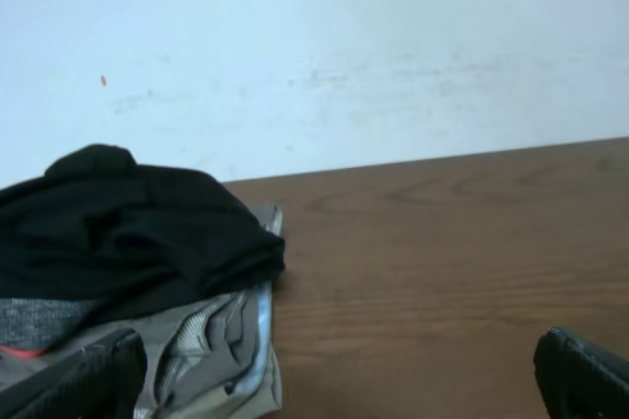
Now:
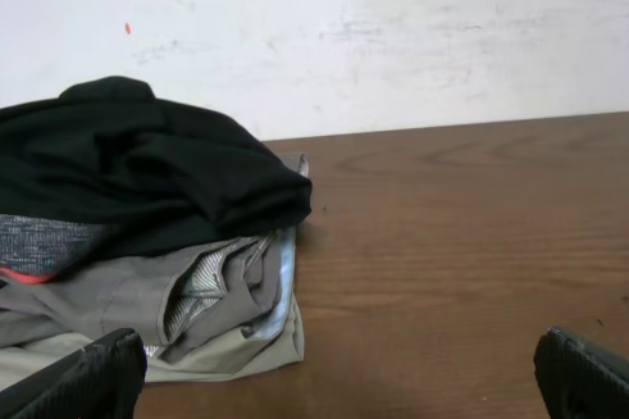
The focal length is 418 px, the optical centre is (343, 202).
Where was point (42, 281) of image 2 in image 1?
[38, 354]
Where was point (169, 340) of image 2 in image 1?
[159, 402]
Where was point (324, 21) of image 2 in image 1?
[293, 69]
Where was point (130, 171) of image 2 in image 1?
[117, 247]
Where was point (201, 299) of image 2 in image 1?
[186, 357]
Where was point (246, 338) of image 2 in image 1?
[229, 395]
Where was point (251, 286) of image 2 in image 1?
[231, 343]
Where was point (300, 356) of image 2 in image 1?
[278, 405]
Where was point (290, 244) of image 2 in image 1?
[266, 292]
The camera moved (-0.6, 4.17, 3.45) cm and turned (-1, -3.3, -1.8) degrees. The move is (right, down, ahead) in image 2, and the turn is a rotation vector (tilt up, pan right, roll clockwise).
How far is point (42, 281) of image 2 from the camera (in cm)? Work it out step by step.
Same point in image 1: (38, 354)
Lens distortion: small
Without the rotation = (38, 354) rotated by (1, 3.3, 1.8) degrees = (71, 331)
Shift in y = 331 - 281 = 50 px
Pixels from centre = 331 - 202 = 129 px
Depth = (focal length * move down - pixels from centre * move ahead) / shift = (418 * 4.17 - 129 * 3.45) / 50 = (1743.06 - 445.05) / 50 = 1298.01 / 50 = 26.0 cm
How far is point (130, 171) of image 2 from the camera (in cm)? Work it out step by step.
Same point in image 1: (117, 247)
Lens distortion: small
Without the rotation = (117, 247) rotated by (1, 3.3, 1.8) degrees = (146, 232)
Shift in y = 232 - 171 = 61 px
Pixels from centre = 232 - 202 = 30 px
Depth = (focal length * move down - pixels from centre * move ahead) / shift = (418 * 4.17 - 30 * 3.45) / 61 = (1743.06 - 103.5) / 61 = 1639.56 / 61 = 26.9 cm
